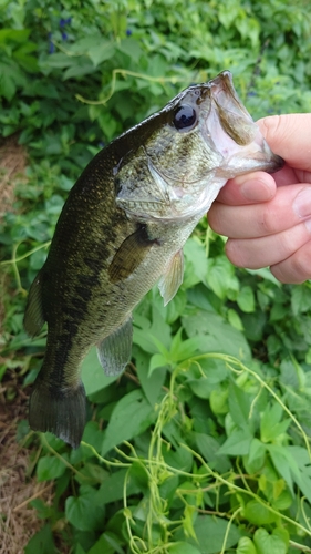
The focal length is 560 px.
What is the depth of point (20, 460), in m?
0.58
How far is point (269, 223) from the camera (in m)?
0.39
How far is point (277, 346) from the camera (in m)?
0.64
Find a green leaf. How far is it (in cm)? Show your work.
Location: (127, 420)
Edge pixels: (102, 454), (145, 398)
Size in the image = sqrt((145 - 102)^2 + (454 - 398)^2) = 71 px
Actual size: about 6.0 cm
Depth = focal length * actual size / size in the image = 560 * 6.0 / 71 = 47.3 cm
